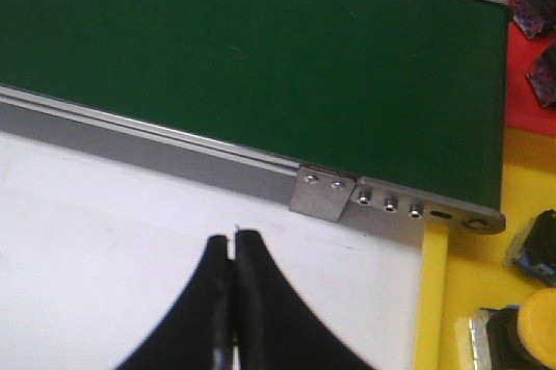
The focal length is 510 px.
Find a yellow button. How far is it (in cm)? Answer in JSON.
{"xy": [540, 321], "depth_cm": 24.2}
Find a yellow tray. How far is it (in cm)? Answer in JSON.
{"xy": [467, 278], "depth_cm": 32.7}
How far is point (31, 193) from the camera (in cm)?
35.8
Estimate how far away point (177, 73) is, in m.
0.321
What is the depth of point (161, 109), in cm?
30.9
